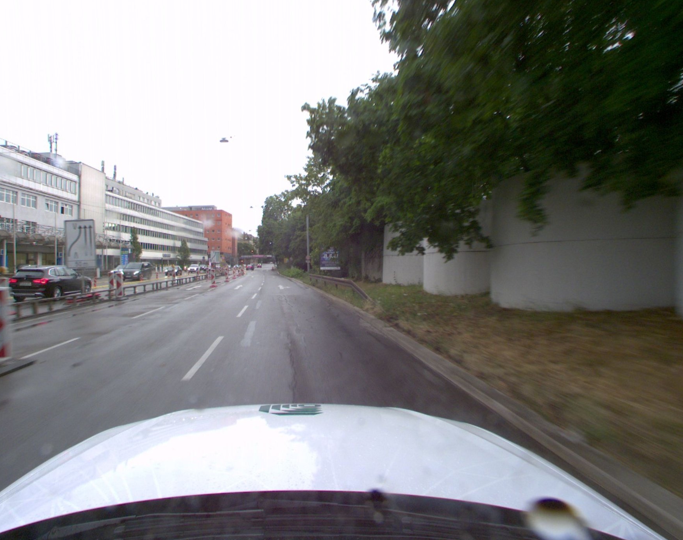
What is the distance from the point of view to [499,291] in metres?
9.68

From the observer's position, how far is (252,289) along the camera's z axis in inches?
895

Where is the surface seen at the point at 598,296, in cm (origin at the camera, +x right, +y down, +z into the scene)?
(457, 47, 772)

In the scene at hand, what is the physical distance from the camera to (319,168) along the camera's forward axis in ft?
32.5

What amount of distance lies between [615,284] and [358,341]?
4634 millimetres

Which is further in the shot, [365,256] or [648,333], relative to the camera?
[365,256]

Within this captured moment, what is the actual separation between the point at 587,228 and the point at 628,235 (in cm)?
58

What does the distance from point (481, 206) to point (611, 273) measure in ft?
16.2

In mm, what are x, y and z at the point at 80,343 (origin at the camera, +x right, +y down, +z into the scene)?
(-5219, 1451, 6884)

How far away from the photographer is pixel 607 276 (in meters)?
7.63

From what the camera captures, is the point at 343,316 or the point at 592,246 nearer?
the point at 592,246

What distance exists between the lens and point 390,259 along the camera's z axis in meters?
18.3

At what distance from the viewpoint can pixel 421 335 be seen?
746cm

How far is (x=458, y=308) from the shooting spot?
10525 millimetres

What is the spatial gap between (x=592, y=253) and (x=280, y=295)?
1335 cm

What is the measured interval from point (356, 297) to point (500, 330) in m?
6.97

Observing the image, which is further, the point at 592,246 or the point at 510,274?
the point at 510,274

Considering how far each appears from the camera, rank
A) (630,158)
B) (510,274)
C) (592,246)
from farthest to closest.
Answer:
1. (510,274)
2. (592,246)
3. (630,158)

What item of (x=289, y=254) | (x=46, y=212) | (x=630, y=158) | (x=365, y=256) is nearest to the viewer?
(x=630, y=158)

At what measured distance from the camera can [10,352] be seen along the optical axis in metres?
5.05

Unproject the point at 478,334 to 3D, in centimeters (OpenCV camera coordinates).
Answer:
(238, 115, 735)

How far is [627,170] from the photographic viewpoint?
19.7ft

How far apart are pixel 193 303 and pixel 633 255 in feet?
41.8
